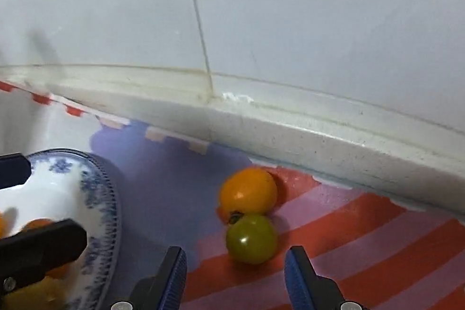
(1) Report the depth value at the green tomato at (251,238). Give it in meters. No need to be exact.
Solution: 0.15
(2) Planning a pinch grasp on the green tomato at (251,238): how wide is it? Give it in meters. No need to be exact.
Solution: 0.03
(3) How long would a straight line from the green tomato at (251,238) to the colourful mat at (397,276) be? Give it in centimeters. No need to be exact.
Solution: 9
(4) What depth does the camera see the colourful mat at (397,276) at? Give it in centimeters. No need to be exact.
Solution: 14
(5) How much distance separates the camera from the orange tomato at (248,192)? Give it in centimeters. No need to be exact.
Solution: 17
